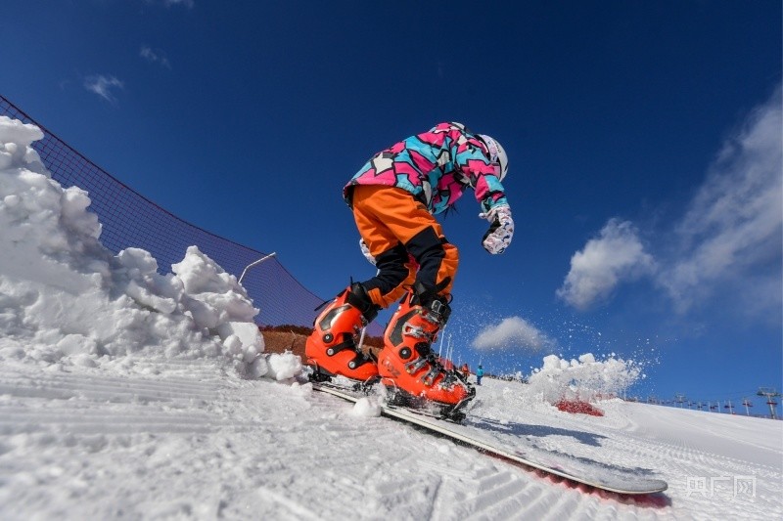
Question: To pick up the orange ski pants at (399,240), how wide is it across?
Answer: approximately 0.5 meters

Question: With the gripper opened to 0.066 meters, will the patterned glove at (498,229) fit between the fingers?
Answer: no

